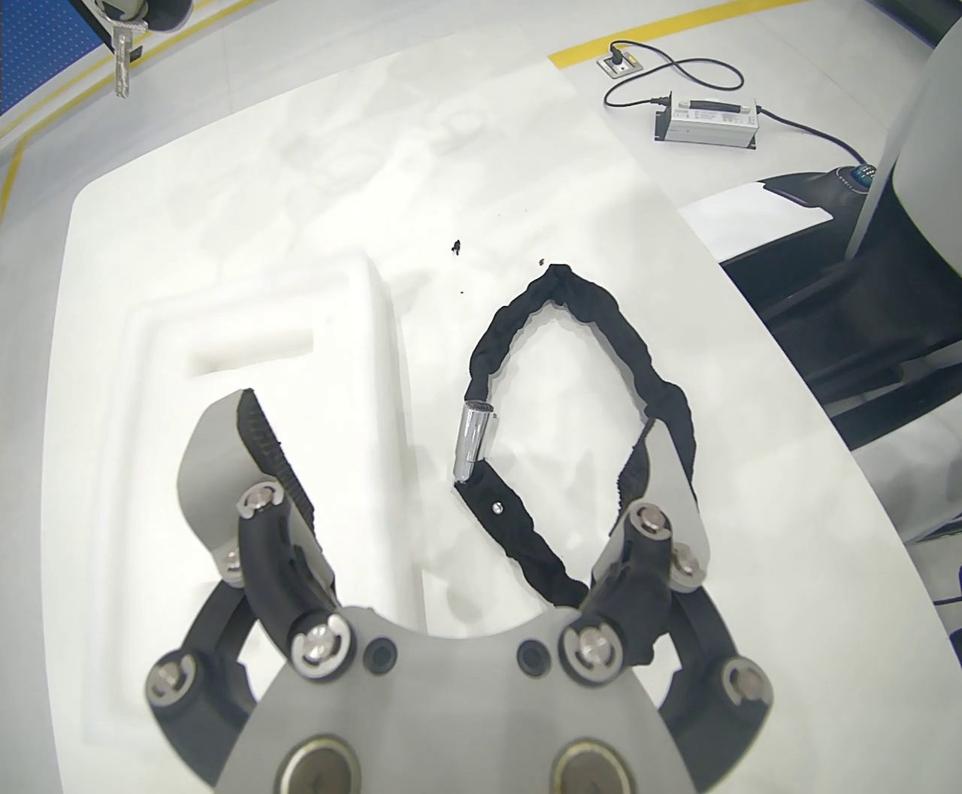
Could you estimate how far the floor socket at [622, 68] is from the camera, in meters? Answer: The camera is 1.117m from the floor socket at [622, 68].
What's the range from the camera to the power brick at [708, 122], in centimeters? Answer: It's about 93.3cm away.
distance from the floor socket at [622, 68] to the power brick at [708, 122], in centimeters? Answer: Around 40.8cm, point to point.
